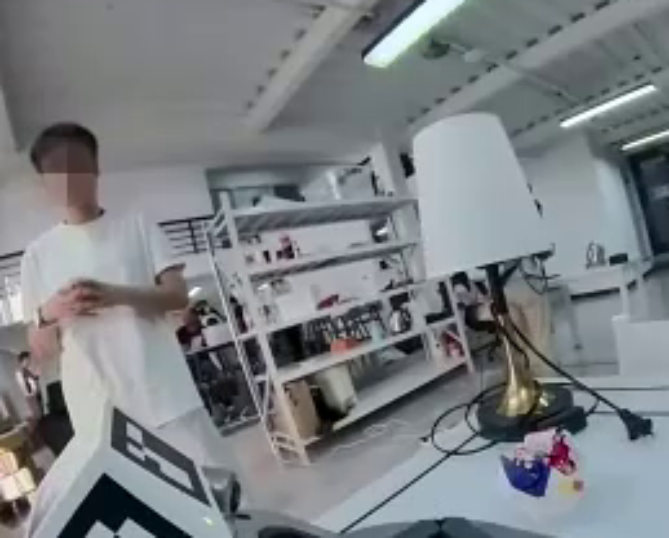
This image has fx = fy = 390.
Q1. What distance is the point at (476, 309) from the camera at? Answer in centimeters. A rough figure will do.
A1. 398 centimeters.

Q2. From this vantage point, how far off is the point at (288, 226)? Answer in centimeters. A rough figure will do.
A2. 364 centimeters.

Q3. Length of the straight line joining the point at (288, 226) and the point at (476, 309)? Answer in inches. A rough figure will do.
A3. 84 inches.

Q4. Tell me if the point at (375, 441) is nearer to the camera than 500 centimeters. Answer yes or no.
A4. Yes.

